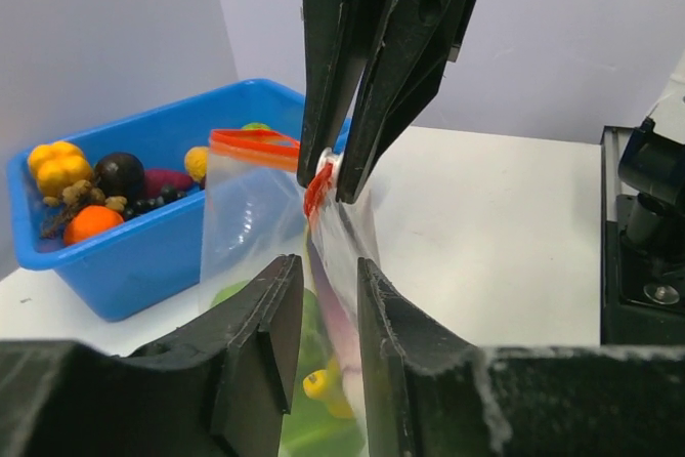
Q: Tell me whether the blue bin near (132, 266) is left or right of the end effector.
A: left
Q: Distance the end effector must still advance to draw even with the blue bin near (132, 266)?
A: 0.164 metres
